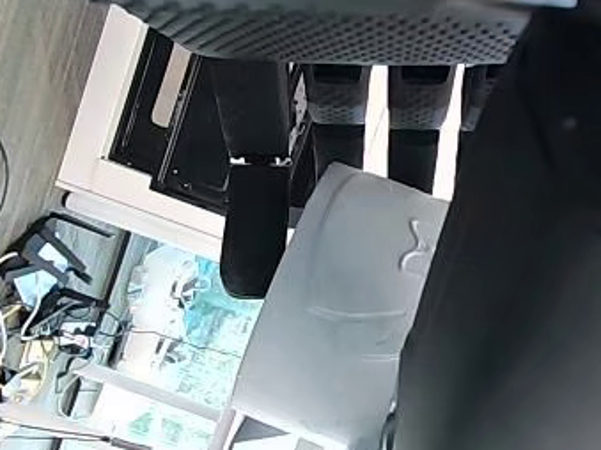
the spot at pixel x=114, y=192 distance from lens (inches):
66.4
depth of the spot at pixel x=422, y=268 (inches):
4.7
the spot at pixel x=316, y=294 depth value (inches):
4.6
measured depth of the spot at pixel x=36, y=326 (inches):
72.5
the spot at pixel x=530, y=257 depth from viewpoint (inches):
2.0
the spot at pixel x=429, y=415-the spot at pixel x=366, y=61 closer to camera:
spot at pixel x=429, y=415
